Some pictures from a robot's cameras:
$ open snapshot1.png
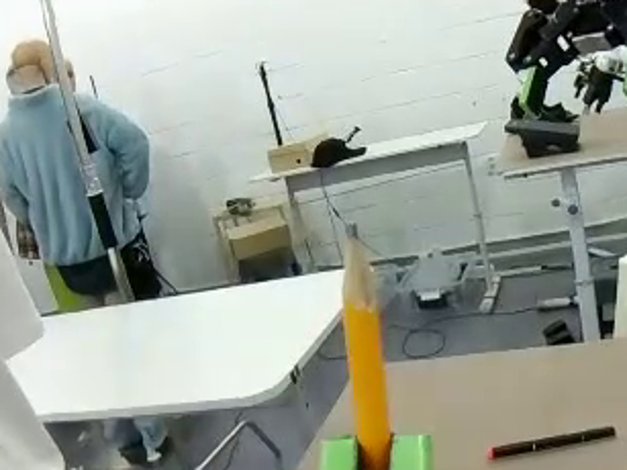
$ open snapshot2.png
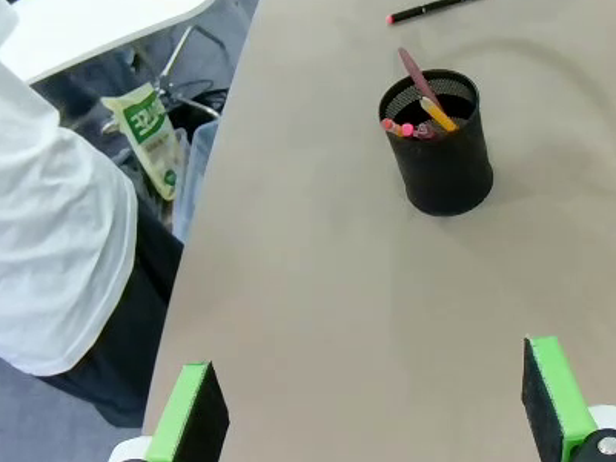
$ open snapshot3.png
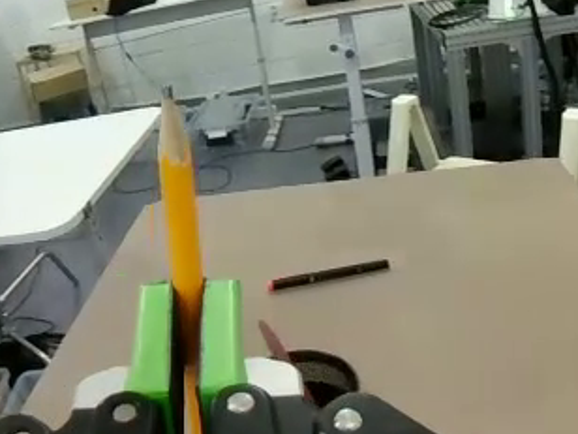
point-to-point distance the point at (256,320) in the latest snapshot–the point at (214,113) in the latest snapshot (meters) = 3.34
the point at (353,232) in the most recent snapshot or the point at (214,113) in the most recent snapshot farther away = point at (214,113) in the most recent snapshot
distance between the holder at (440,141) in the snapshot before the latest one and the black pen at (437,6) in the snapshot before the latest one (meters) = 0.34
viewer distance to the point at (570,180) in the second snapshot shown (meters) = 0.45
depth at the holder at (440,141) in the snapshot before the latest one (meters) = 0.40
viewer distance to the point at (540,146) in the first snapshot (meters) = 2.52
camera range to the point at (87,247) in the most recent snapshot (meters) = 2.94
